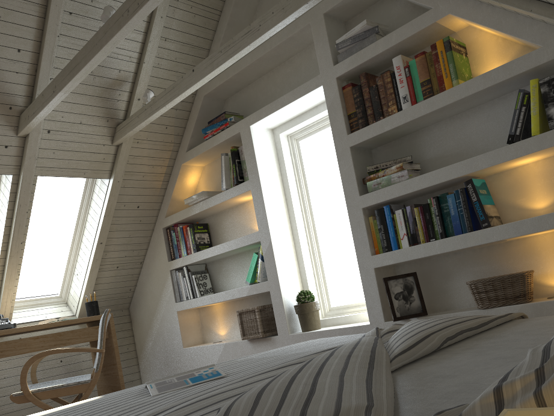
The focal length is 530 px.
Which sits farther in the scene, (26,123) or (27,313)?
(27,313)

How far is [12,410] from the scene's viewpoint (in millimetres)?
3586

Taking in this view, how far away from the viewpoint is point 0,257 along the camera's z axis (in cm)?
342

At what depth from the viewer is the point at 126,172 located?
3.73 metres

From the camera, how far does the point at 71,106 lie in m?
3.24

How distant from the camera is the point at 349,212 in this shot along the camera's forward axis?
113 inches

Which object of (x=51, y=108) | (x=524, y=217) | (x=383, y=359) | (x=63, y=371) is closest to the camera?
(x=383, y=359)

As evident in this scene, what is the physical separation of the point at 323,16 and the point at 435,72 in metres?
0.76

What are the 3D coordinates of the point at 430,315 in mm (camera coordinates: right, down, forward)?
(763, 529, 2588)

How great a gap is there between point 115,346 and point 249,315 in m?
1.08

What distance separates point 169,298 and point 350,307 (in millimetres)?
1532

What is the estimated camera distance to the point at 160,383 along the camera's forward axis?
1471 millimetres

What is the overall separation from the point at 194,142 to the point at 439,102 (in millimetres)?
1902

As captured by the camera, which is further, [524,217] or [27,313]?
[27,313]

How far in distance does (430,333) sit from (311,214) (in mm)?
2101

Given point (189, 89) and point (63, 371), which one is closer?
point (189, 89)

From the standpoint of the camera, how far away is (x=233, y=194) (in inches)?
138

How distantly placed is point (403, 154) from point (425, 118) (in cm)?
29

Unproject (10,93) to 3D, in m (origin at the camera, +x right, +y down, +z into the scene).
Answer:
(-1.46, -0.62, 2.97)

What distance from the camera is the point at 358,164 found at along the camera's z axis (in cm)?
289

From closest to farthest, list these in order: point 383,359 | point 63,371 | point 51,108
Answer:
1. point 383,359
2. point 51,108
3. point 63,371

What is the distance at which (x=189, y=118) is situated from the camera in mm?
3837

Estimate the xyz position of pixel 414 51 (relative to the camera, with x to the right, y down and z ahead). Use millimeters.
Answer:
(693, -783, 2812)
